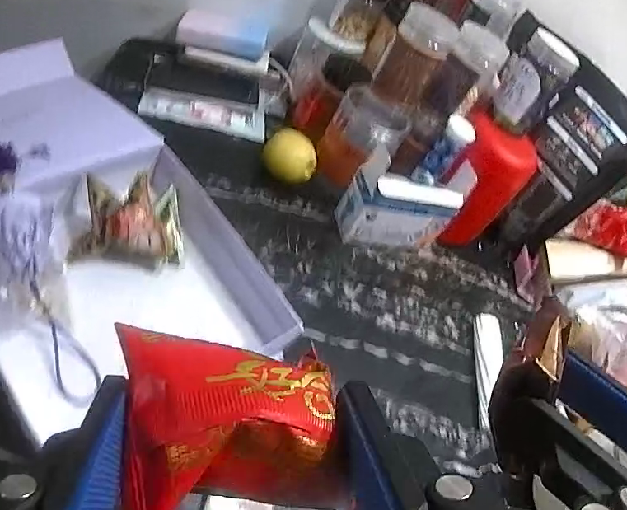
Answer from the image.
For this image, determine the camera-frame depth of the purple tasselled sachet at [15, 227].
31.7 cm.
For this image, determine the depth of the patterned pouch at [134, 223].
38.0 cm.
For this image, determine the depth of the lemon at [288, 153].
53.2 cm.
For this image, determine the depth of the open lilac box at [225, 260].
44.0 cm.
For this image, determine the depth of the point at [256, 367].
10.4 cm.
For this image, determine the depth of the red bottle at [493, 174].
52.5 cm.
